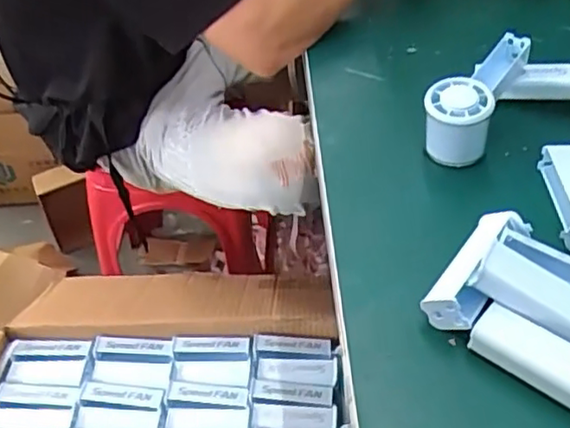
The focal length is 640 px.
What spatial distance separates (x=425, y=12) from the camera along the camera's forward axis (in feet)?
2.648

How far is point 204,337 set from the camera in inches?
34.26

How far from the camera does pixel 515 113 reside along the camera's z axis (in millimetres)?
629

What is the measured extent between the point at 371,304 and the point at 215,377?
407 millimetres

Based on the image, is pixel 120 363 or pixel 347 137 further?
pixel 120 363

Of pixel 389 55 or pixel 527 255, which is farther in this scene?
pixel 389 55

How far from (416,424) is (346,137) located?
31.9 centimetres

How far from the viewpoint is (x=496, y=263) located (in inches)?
17.03

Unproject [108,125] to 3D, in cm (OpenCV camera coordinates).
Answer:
(-25.6, -12.9, 93.5)

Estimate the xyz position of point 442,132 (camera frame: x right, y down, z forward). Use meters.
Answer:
(0.140, -0.072, 0.566)

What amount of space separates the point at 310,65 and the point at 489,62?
21.3cm

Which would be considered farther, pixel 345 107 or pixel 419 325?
pixel 345 107

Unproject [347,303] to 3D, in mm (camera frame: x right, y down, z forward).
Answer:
(46, 66, 475)

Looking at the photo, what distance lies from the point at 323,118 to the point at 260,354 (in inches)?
13.74

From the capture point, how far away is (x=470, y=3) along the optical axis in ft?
2.589

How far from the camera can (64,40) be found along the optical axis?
826 mm

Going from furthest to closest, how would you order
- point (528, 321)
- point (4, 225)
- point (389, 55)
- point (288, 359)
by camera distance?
point (4, 225)
point (288, 359)
point (389, 55)
point (528, 321)

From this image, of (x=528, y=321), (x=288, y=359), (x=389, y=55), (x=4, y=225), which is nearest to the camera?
(x=528, y=321)

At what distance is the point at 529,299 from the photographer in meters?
0.426

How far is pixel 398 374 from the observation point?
0.431 m

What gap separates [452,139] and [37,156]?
3.969 feet

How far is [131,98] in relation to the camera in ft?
2.944

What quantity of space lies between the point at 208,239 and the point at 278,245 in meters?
0.197
